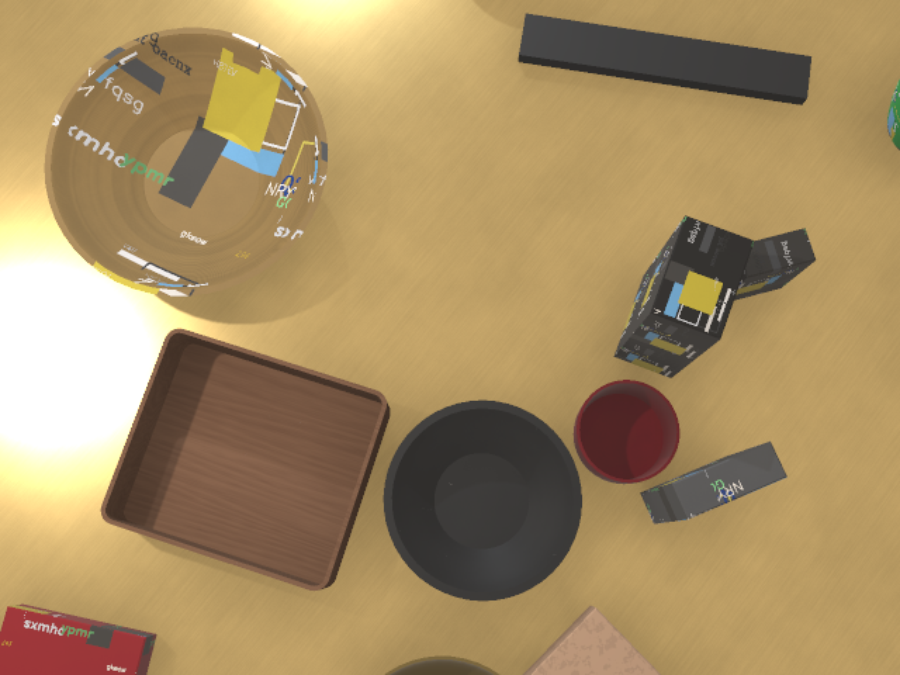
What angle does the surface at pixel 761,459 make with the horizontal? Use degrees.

0

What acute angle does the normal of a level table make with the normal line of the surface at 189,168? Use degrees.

0

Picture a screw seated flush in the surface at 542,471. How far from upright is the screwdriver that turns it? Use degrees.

43

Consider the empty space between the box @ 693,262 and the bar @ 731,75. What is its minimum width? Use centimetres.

12.0

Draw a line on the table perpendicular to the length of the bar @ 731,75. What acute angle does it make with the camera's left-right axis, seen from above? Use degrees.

80

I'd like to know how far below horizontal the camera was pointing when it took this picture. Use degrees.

79

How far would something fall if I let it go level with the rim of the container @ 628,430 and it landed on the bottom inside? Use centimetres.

2.9

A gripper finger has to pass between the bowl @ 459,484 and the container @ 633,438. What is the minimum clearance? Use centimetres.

0.5

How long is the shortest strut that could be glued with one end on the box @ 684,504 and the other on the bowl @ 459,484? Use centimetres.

3.6

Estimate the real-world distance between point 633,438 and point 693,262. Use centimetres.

13.4

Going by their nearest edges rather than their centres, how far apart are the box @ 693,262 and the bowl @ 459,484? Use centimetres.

5.9

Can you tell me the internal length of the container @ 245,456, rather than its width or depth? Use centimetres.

12.1

